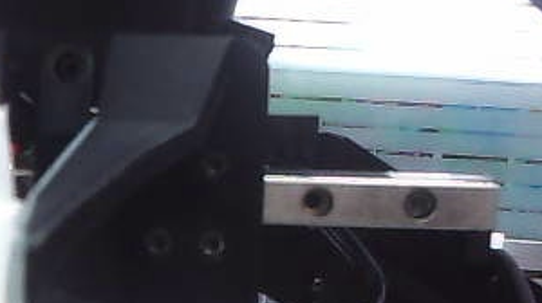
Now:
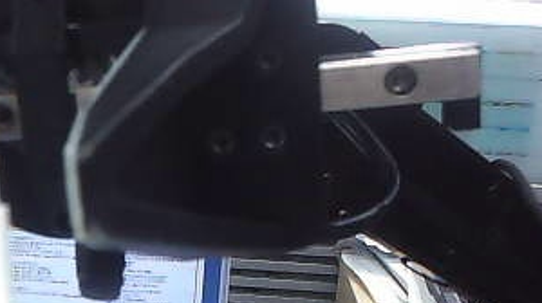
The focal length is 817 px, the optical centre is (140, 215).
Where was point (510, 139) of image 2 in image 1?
[541, 198]
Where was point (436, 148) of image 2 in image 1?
moved
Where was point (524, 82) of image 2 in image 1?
out of view
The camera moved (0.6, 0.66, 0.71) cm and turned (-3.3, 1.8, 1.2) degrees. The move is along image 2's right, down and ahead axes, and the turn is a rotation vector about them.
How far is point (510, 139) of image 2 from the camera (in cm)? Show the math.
Same point in image 1: (541, 198)
Lens distortion: small
Without the rotation = (541, 198) rotated by (3.3, -1.8, -1.2) degrees = (510, 143)
Disparity in y = 143 - 139 = 4 px, too small to triangulate
Depth by eye ~ 191.7 cm
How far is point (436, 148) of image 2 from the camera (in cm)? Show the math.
Same point in image 1: it moved, so can't triangulate
Depth by eye ~ 30.1 cm
